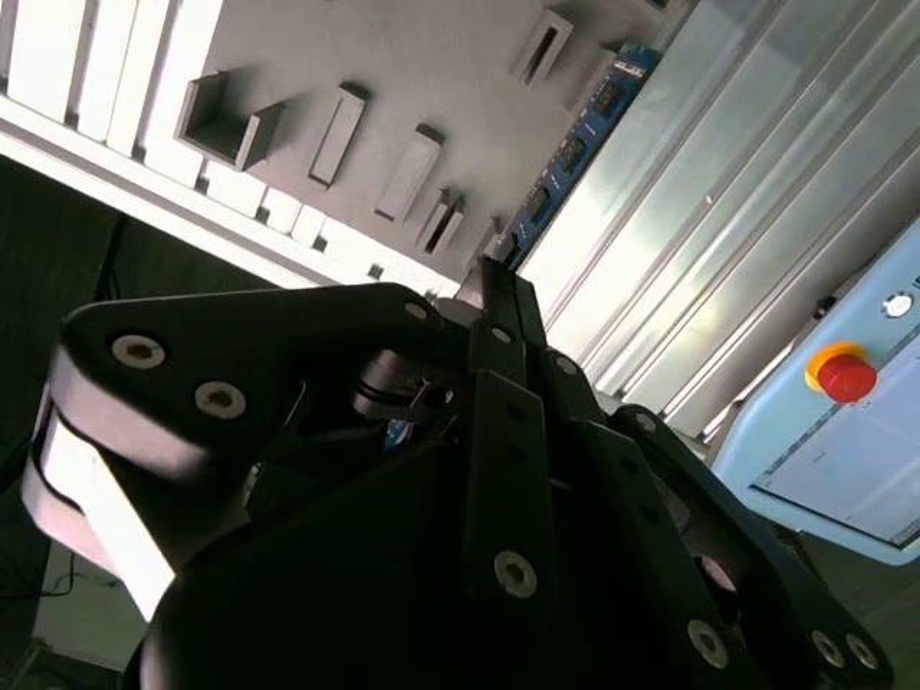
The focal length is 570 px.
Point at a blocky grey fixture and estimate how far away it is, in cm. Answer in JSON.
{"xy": [224, 137], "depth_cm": 31.4}
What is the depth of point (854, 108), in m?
0.32
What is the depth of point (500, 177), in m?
0.34
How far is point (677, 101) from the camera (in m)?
0.32
